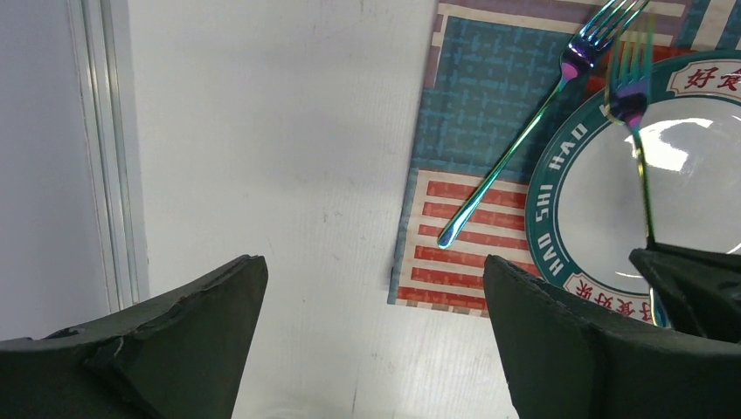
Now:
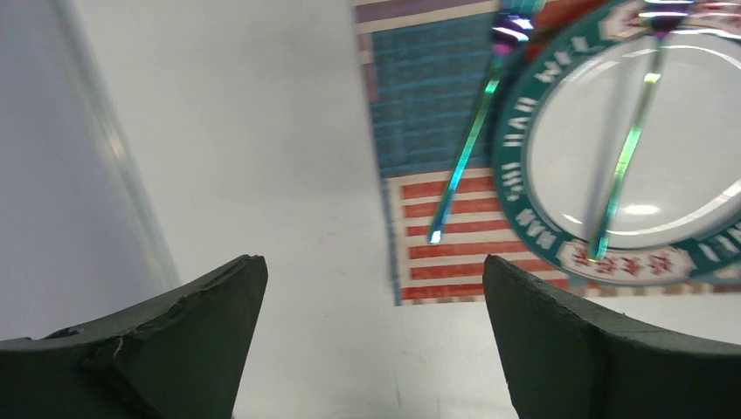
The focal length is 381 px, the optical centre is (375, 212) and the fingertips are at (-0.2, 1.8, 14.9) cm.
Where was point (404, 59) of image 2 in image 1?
[472, 54]
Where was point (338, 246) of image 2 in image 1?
[342, 229]
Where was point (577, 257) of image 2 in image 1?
[580, 290]
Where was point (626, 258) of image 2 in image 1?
[622, 301]
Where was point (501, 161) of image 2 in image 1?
[541, 181]
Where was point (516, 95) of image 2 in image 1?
[577, 120]
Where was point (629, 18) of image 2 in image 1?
[696, 77]
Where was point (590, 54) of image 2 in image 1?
[651, 101]
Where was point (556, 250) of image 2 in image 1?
[564, 280]
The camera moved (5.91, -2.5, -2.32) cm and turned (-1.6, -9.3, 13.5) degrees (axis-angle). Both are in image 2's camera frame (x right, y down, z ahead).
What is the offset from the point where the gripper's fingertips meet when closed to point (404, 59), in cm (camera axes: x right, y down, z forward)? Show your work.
Same point in image 1: (472, 54)
Lens distortion: small
Corrected for the turn = (472, 54) rotated by (1.6, 9.3, -13.5) degrees = (498, 6)
Parallax in x = 498 - 404 = 94 px
Pixels from centre = 498 - 375 = 123 px
Depth = (focal length × move right - pixels from centre × move ahead) / parallax = (381 × 5.91 - 123 × (-2.32)) / 94 = (2251.71 - (-285.36)) / 94 = 2537.07 / 94 = 27.0 cm
Right of the camera = (x - centre x) × depth / focal length = (404 - 375) × 27.0 / 381 = 2.1 cm
Down from the camera = (y - centre y) × depth / focal length = (59 - 212) × 27.0 / 381 = -10.8 cm
Offset = (right, down, depth) - fingertips = (2.1, -10.8, 27.0) - (-0.2, 1.8, 14.9) = (2.3, -12.6, 12.1) cm
Would closing now pinch that exact spot? no
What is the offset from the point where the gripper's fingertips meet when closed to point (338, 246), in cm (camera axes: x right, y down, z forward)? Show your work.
Same point in image 1: (342, 229)
Lens distortion: small
Corrected for the turn = (342, 229) rotated by (1.6, 9.3, -13.5) degrees = (407, 218)
Parallax in x = 407 - 338 = 69 px
Pixels from centre = 407 - 375 = 32 px
Depth = (focal length × move right - pixels from centre × move ahead) / parallax = (381 × 5.91 - 32 × (-2.32)) / 69 = (2251.71 - (-74.24)) / 69 = 2325.95 / 69 = 33.7 cm
Right of the camera = (x - centre x) × depth / focal length = (338 - 375) × 33.7 / 381 = -3.3 cm
Down from the camera = (y - centre y) × depth / focal length = (246 - 212) × 33.7 / 381 = 3.0 cm
Offset = (right, down, depth) - fingertips = (-3.3, 3.0, 33.7) - (-0.2, 1.8, 14.9) = (-3.1, 1.2, 18.8) cm
Would closing now pinch that exact spot? no
